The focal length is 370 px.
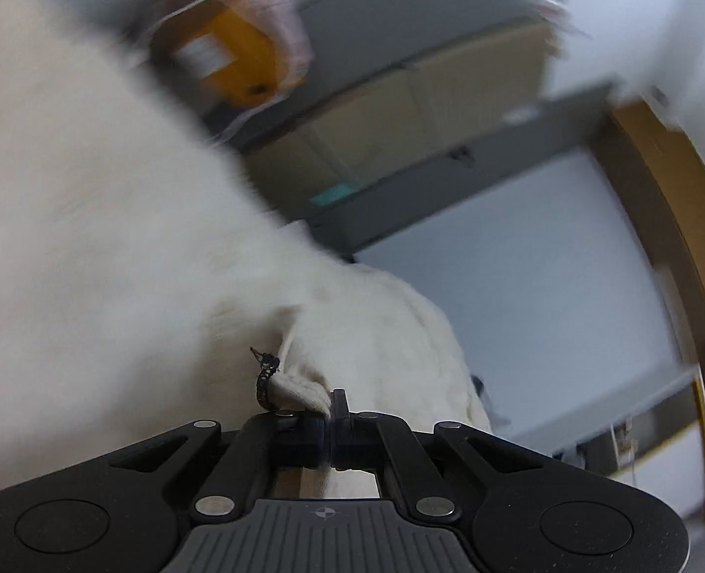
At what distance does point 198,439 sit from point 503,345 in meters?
2.407

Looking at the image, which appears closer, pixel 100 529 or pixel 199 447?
pixel 100 529

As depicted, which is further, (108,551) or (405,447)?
(405,447)

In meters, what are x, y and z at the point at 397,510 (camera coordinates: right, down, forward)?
(0.009, 0.041, 0.059)

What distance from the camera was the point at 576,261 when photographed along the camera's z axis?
234.7 centimetres

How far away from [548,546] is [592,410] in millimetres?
2532

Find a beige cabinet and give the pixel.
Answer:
(401,103)

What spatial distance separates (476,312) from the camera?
7.752 ft

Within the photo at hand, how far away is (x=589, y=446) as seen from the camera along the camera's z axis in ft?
6.156

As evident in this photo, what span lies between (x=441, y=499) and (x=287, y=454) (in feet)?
0.146

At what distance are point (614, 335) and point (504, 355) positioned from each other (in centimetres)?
86.3

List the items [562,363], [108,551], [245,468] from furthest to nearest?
[562,363] → [245,468] → [108,551]

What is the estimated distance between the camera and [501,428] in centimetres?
204.5

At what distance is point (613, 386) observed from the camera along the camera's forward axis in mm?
1955

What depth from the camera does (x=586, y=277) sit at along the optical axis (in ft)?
7.502

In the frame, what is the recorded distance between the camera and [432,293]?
8.156 ft

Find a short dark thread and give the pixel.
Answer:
(264, 380)

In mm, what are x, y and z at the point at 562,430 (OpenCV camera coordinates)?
(1341, 864, 1934)

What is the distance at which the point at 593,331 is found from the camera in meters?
2.130
